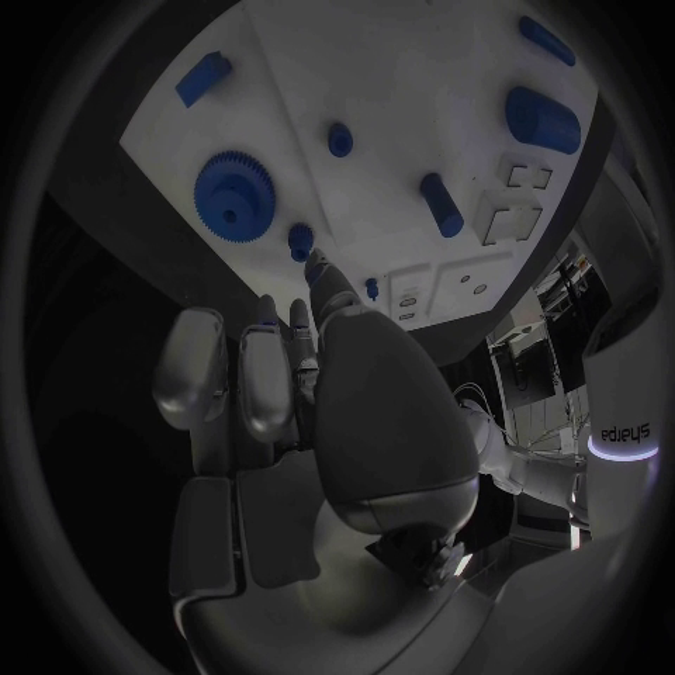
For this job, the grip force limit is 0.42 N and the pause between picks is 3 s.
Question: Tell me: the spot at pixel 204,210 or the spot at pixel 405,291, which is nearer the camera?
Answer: Closer: the spot at pixel 204,210

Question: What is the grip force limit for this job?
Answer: The grip force limit is 0.42 N.

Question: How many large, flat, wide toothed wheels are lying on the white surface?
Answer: There is one large toothed wheel.

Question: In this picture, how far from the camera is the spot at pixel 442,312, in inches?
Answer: Close to 11.7 in.

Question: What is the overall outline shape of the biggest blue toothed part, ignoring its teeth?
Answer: Round, like a disc

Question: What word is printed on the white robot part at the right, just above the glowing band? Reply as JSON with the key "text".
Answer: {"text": "sharpa"}

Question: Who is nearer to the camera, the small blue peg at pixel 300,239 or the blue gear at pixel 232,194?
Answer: Pretty sure it's the blue gear.

